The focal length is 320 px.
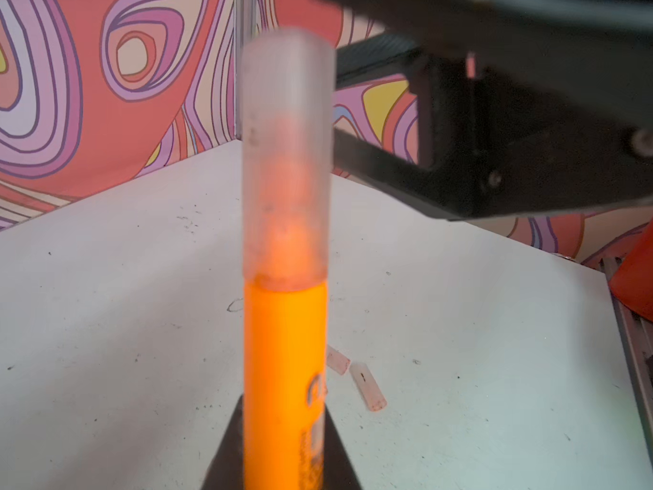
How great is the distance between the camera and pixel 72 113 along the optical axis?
1.429 feet

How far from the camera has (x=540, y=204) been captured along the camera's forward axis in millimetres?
95

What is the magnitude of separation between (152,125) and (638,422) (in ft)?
2.44

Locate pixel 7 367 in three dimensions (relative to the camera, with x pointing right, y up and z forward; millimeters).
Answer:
(-285, -103, 251)

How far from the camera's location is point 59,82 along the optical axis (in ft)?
1.34

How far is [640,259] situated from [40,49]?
824mm

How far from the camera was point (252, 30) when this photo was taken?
672 mm

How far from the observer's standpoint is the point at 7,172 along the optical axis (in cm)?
38.7

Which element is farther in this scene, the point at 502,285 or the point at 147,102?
the point at 147,102

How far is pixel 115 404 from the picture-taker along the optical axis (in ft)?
0.82

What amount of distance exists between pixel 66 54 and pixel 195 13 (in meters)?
0.26

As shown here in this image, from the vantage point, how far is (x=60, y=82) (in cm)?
40.9

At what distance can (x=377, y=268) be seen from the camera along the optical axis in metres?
0.45

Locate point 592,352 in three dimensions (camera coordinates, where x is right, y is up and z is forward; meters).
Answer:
(0.282, -0.108, 0.401)

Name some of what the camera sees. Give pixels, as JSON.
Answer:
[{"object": "pale cap", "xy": [285, 159]}, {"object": "orange pen", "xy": [285, 372]}]

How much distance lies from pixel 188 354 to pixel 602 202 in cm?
31.1

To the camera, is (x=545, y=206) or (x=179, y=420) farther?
(x=179, y=420)

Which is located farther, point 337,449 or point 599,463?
point 599,463
